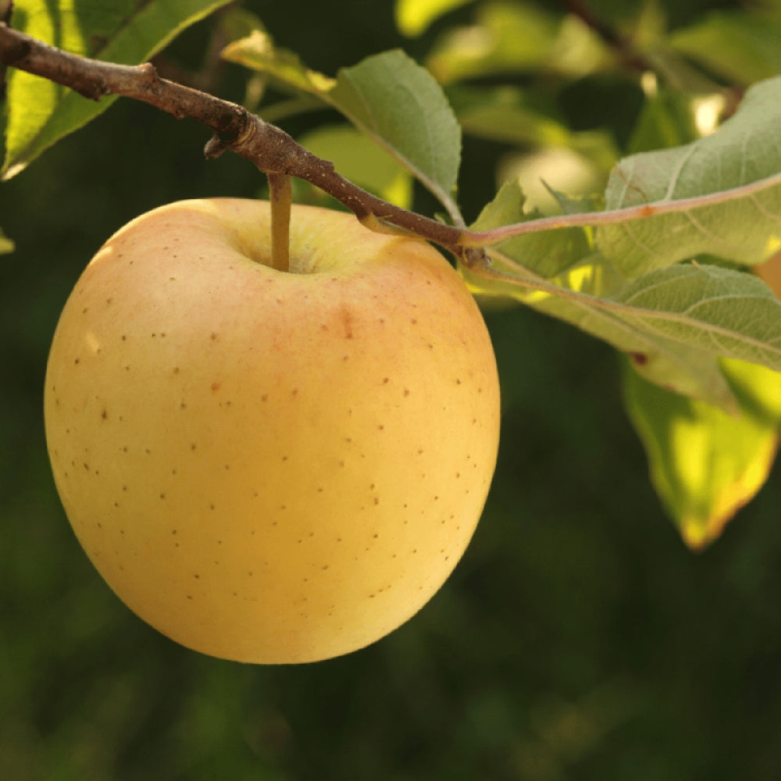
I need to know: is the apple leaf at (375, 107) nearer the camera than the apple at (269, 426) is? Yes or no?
no
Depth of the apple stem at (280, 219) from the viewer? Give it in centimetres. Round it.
It's 22 cm away.
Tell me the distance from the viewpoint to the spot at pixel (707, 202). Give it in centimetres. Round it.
It's roughly 22 cm from the lens.
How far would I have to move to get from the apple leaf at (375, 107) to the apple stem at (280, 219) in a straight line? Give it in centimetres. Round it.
About 4 cm apart.
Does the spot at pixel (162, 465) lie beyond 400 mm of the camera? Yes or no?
no
